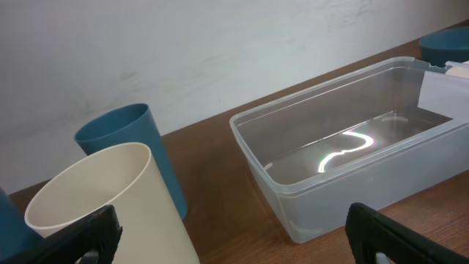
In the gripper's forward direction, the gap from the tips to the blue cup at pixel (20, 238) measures 11.6 centimetres.
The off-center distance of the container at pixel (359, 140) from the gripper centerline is 20.7 centimetres right.
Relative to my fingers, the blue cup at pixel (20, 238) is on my left.
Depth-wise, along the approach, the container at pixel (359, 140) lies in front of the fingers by 28.0 centimetres.
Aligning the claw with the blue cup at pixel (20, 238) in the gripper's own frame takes 24.5 centimetres left and 15.4 centimetres down.
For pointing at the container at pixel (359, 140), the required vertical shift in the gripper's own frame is down.
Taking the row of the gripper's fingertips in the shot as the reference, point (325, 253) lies below it.
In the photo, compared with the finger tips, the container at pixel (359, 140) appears higher.
